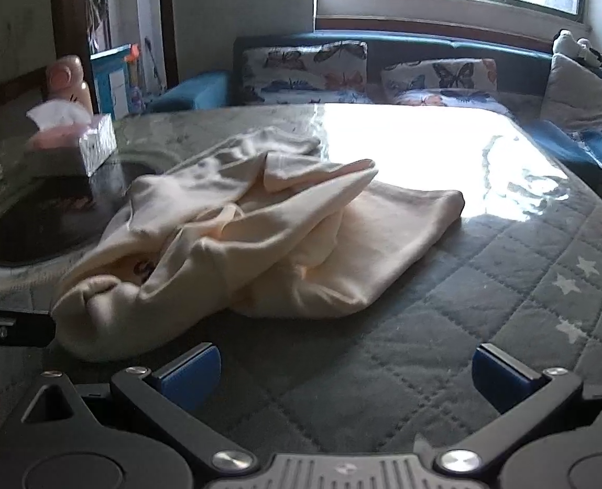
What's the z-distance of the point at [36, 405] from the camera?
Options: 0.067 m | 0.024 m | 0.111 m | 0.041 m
0.067 m
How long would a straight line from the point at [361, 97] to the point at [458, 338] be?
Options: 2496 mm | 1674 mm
1674 mm
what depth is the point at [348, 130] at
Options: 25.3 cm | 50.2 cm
50.2 cm
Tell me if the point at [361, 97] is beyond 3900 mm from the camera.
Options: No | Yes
No
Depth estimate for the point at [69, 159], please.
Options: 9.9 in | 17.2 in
17.2 in
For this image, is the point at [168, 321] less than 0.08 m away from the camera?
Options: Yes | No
No
